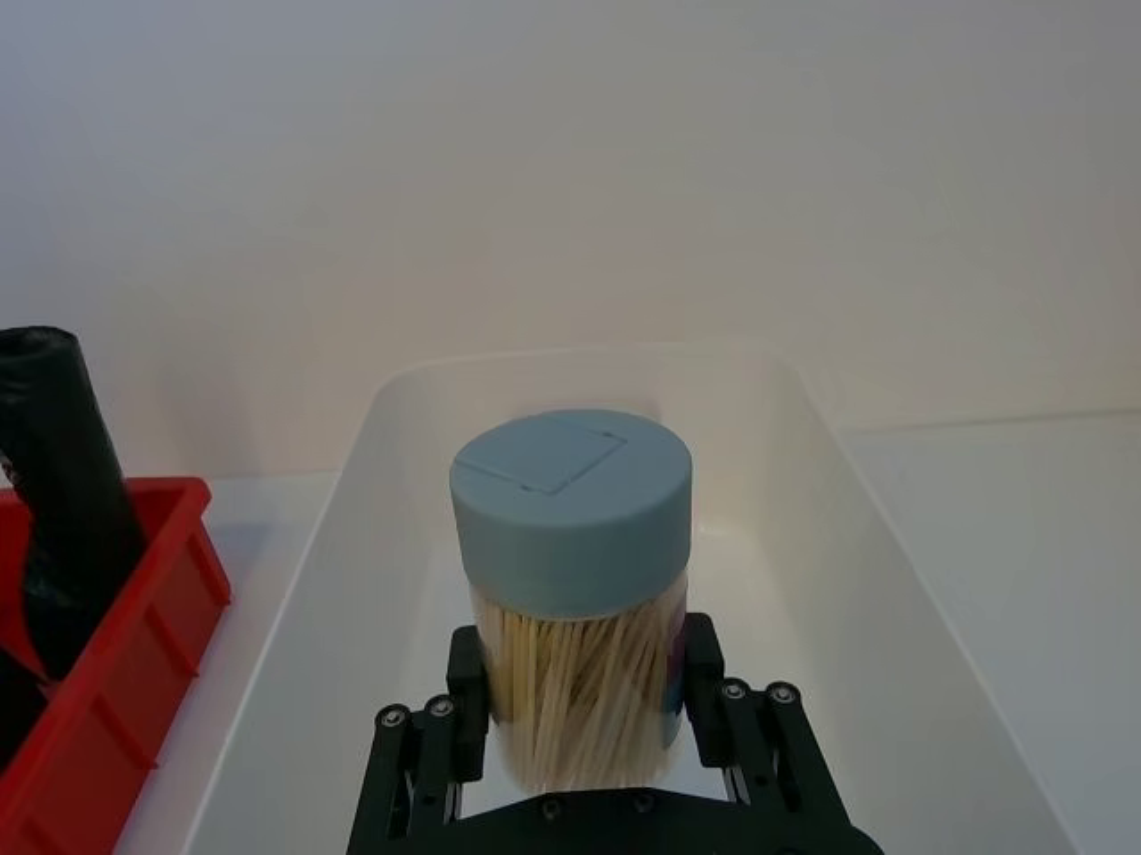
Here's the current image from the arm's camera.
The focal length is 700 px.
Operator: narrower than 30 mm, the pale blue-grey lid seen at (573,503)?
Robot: No
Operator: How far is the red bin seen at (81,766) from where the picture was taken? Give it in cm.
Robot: I'd say 25.4 cm.
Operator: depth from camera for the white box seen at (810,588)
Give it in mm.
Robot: 294 mm, roughly.
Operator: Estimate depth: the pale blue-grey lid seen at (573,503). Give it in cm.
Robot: It's roughly 11.8 cm from the lens.
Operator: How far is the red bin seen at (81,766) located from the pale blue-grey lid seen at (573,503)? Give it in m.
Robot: Around 0.251 m, point to point.
